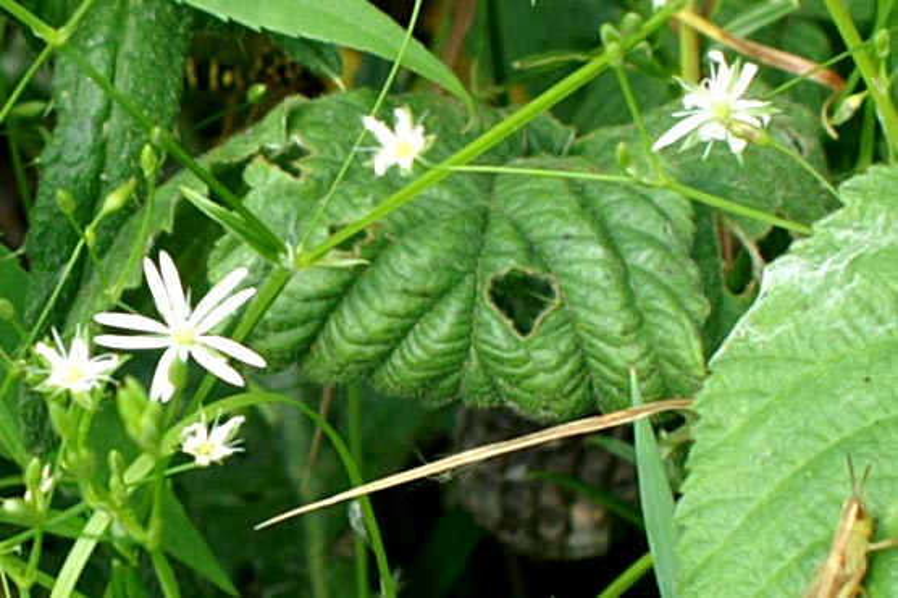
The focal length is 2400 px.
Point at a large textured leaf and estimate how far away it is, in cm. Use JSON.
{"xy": [477, 273], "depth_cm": 19.5}
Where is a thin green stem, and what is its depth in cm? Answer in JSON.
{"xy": [637, 183], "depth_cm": 17.7}
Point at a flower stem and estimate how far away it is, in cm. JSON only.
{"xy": [480, 144], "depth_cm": 17.5}
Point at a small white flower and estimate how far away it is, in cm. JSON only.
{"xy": [183, 327], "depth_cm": 17.0}
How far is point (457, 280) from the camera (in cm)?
19.4
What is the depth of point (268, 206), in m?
0.194
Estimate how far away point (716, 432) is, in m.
0.174
